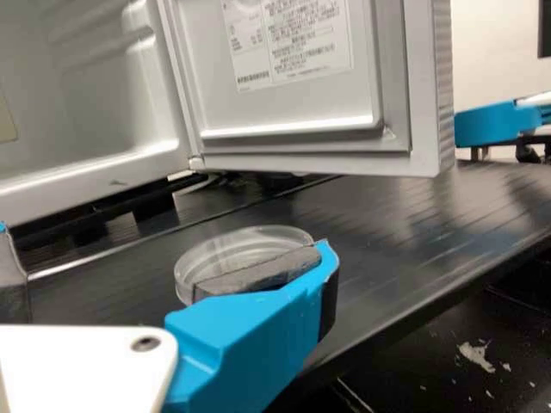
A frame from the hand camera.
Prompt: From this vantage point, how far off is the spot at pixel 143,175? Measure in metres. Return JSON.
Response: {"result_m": 0.478}

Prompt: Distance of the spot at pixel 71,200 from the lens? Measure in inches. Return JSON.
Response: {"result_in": 16.3}

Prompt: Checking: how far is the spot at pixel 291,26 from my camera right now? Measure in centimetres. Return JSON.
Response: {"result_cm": 32.1}

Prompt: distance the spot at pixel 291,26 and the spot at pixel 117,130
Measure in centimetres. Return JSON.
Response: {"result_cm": 37.7}

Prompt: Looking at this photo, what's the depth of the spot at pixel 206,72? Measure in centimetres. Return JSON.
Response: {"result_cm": 44.6}

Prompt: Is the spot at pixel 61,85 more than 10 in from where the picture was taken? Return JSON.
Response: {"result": true}

